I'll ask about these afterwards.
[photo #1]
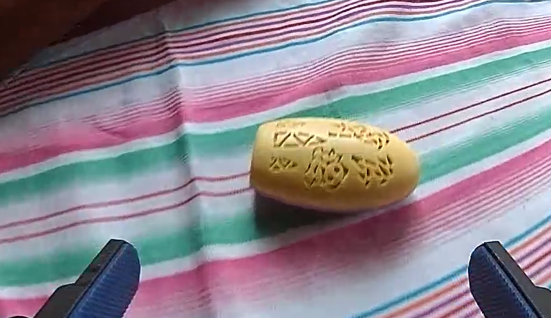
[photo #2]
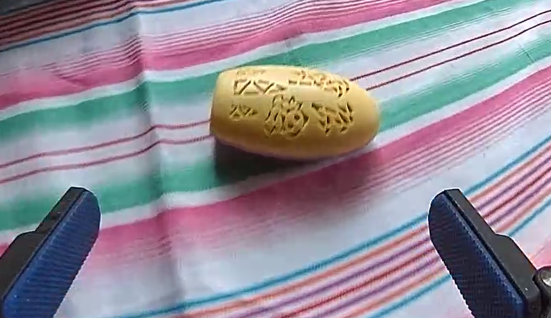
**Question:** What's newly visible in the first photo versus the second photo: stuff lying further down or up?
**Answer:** Up

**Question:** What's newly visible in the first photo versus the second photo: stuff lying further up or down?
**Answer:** Up

